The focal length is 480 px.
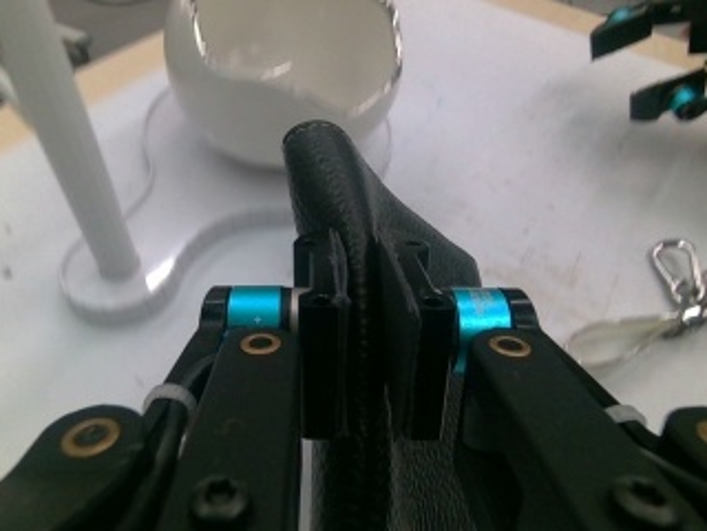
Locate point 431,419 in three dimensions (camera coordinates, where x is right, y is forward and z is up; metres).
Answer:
(0.014, 0.088, -0.028)

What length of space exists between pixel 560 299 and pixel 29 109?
0.880 feet

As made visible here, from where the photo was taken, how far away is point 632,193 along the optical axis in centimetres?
34.8

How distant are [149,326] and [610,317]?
0.25m

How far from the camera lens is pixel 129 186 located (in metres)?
0.28

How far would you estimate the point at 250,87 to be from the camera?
0.22m

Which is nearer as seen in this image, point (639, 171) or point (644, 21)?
point (644, 21)

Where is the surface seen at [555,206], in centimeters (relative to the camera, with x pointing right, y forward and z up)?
(13.3, 32.9, 3.9)

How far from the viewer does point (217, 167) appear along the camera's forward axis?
291 millimetres

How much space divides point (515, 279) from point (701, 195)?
17.5cm

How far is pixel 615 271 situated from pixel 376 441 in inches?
9.98

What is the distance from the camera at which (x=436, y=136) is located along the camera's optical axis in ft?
1.19

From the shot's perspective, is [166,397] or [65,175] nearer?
[166,397]

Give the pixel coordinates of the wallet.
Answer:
(354, 209)

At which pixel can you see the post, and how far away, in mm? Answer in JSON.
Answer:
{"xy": [62, 142], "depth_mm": 173}

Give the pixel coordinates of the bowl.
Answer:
(283, 71)

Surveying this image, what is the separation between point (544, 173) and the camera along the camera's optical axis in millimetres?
349

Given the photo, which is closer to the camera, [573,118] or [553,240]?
[553,240]

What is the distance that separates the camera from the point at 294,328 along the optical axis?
8.5 cm

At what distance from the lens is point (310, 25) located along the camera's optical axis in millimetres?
283
